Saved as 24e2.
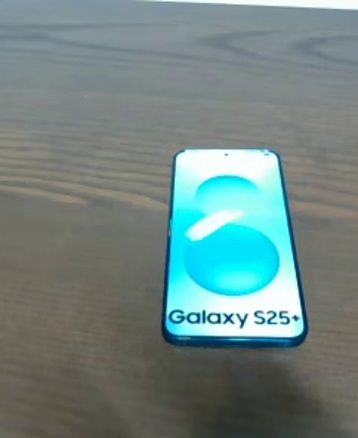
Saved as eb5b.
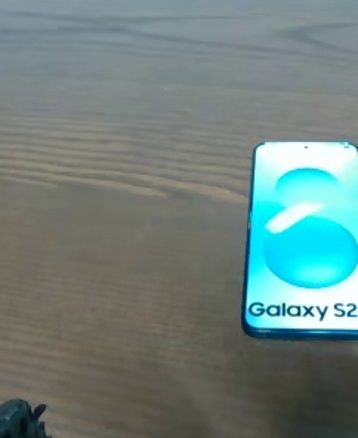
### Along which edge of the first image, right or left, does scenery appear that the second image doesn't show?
right

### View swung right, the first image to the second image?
no

